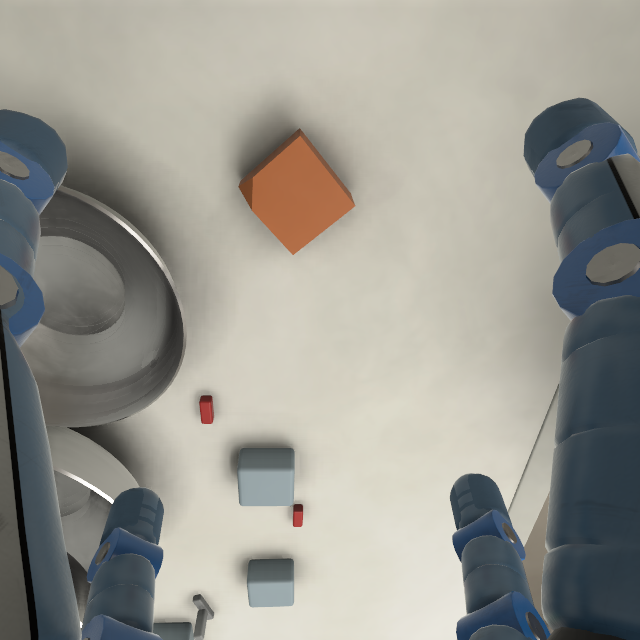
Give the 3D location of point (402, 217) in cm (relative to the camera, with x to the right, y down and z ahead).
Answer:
(5.6, -7.0, 31.4)

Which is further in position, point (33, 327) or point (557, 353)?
point (557, 353)

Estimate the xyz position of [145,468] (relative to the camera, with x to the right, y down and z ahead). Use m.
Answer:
(-0.162, 0.138, 0.428)

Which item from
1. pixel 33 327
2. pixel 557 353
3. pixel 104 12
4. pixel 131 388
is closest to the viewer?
pixel 33 327

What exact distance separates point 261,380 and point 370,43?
0.823ft

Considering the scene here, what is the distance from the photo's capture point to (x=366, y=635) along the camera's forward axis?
0.605 m

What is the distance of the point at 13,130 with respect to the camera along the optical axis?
0.091m

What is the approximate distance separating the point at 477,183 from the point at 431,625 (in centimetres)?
57.1

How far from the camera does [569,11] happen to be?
0.257 meters

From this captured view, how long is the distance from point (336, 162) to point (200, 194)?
3.57 inches

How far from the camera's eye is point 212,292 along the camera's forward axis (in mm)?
337

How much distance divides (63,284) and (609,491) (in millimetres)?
347

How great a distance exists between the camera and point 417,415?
1.340 feet

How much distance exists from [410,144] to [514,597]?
0.250 meters

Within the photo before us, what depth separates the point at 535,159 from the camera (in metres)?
0.099

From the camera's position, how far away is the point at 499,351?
1.234 ft

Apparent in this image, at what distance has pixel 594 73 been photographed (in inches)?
10.78

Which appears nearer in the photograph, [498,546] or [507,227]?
[498,546]

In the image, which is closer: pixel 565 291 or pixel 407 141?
pixel 565 291

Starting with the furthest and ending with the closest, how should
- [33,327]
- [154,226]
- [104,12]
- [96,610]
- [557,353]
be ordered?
[557,353], [154,226], [104,12], [96,610], [33,327]

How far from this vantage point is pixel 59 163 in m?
0.099

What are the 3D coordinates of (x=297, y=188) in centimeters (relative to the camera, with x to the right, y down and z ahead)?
(-1.3, -7.8, 27.3)

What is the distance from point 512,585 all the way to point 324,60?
266 mm
